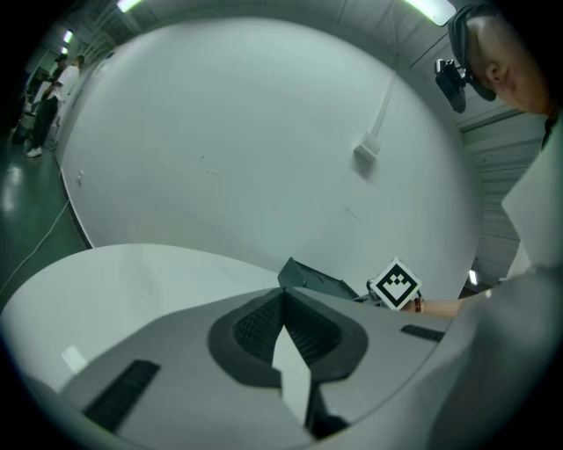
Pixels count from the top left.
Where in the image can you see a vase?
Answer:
Not in frame.
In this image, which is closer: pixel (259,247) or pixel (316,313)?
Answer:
Pixel (316,313).
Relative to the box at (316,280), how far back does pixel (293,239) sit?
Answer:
Around 4.3 inches.
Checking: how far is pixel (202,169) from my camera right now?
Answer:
Around 16.5 inches.
